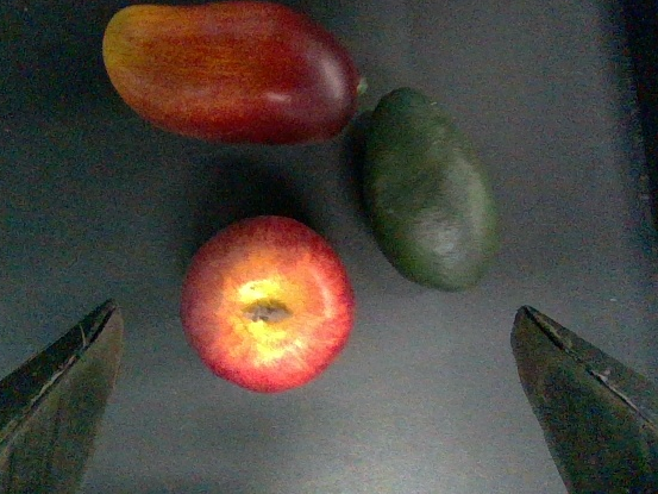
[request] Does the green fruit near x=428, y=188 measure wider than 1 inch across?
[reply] Yes.
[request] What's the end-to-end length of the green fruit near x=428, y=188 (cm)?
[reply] 9.4 centimeters.
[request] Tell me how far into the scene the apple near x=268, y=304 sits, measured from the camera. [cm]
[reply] 18.4 centimeters.
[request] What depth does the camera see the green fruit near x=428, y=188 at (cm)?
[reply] 20.0 centimeters.
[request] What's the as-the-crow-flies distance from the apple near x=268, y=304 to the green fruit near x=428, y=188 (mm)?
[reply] 83 millimeters.
